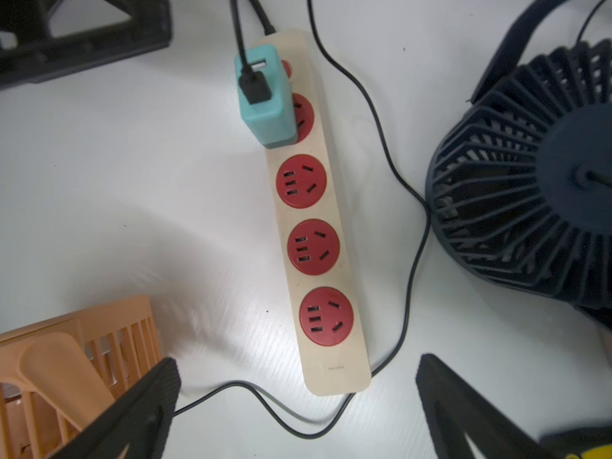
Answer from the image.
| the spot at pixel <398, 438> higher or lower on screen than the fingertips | Lower. |
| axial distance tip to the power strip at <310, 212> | 0.108m. |
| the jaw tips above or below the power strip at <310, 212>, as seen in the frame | Below. |
